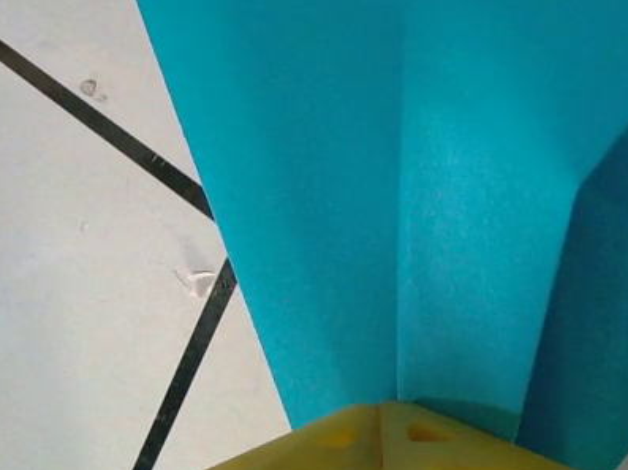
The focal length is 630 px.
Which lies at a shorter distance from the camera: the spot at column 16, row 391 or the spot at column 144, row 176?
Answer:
The spot at column 144, row 176.
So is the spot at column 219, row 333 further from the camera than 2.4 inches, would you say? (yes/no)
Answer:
Yes.
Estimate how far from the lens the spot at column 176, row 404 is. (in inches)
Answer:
Approximately 4.7 inches.
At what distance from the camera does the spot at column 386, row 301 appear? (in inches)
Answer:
Approximately 3.7 inches.
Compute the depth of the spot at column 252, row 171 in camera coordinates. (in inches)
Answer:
Approximately 4.1 inches.
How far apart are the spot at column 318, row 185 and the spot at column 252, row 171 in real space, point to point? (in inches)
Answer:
Approximately 0.5 inches.
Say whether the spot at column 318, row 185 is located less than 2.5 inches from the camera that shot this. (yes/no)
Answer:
No.
